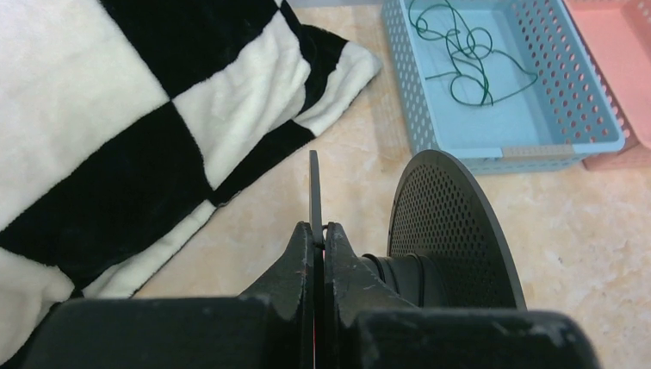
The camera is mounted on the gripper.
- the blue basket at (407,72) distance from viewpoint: 44 centimeters
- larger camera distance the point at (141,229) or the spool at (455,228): the point at (141,229)
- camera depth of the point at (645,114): 52 centimeters
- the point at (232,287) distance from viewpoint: 37 centimeters
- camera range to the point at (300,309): 7 centimeters
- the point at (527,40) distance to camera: 52 centimeters
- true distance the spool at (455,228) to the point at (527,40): 48 centimeters
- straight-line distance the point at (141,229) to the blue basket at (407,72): 33 centimeters
